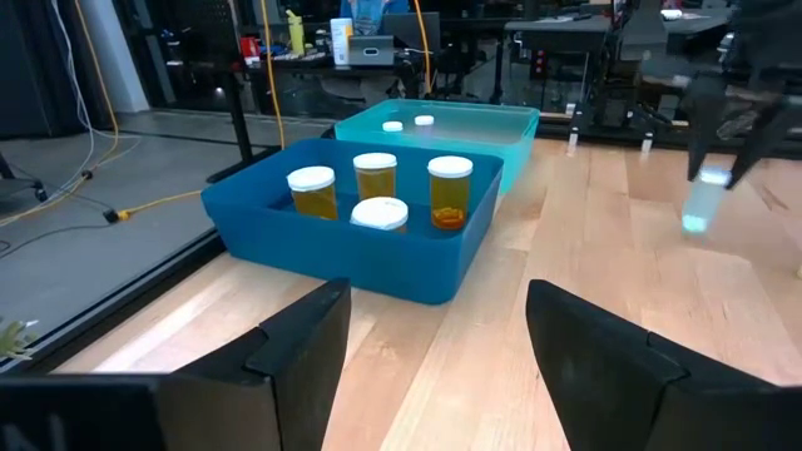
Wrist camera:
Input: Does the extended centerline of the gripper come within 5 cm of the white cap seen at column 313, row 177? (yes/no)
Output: no
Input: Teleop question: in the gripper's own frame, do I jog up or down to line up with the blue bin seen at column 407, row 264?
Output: down
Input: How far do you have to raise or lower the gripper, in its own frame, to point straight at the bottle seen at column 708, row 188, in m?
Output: 0.035 m down
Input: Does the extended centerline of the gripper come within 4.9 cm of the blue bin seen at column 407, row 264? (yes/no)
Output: no
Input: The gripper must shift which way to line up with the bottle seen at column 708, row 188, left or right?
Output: right
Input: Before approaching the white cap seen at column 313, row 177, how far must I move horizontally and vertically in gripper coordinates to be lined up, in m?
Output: 0.099 m left, then 0.031 m down
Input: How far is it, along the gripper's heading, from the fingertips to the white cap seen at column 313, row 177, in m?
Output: approximately 0.291 m
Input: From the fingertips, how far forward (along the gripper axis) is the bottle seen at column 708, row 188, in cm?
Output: approximately 26.5 cm
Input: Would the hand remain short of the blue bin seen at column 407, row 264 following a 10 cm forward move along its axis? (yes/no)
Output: yes
